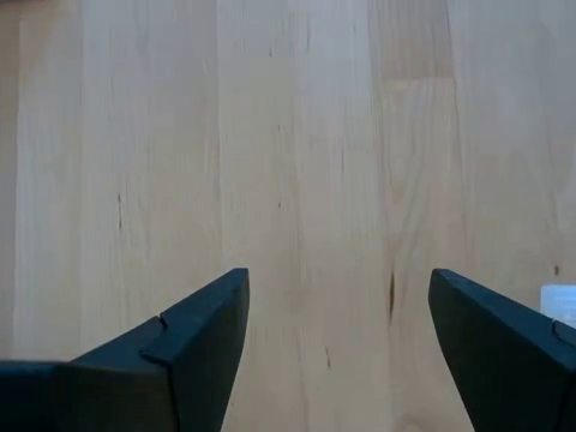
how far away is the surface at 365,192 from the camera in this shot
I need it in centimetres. approximately 22.8 centimetres
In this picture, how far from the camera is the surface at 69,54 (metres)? approximately 0.262 metres
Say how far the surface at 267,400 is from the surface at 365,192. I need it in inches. approximately 5.2 inches
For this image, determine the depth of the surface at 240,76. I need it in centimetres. approximately 24.5 centimetres
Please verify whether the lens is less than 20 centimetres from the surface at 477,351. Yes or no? yes
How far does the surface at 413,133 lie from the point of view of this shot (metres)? approximately 0.228 metres
